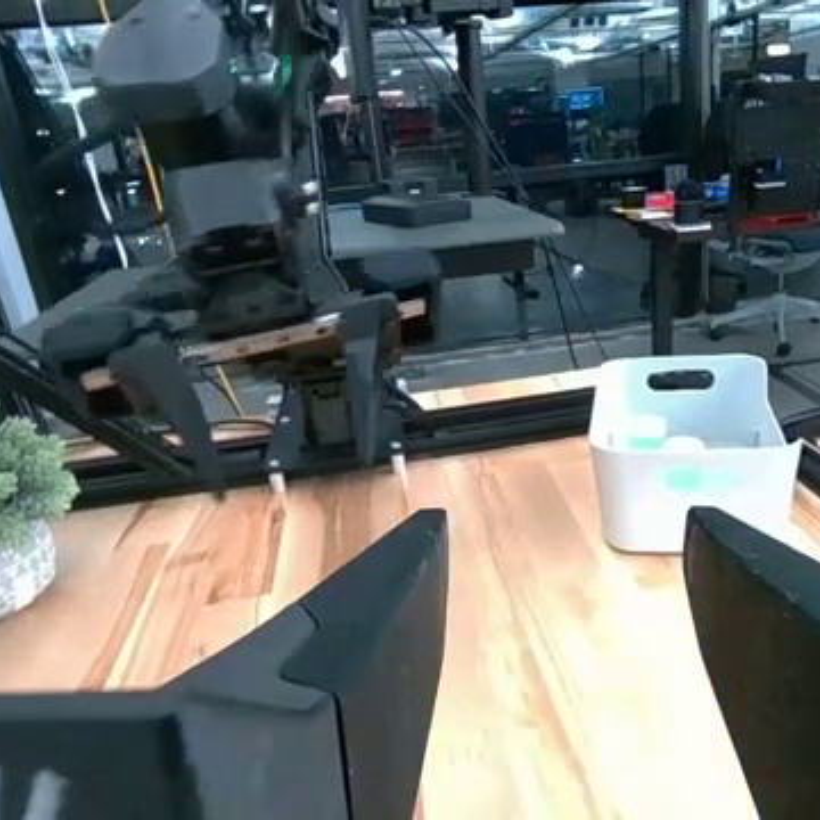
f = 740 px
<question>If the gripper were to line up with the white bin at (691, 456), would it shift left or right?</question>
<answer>For the white bin at (691, 456), it's right.</answer>
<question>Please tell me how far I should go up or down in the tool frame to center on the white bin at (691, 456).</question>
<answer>Go 13.8 centimetres down.</answer>
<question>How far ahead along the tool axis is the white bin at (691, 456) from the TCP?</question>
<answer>Still 33.8 centimetres.</answer>
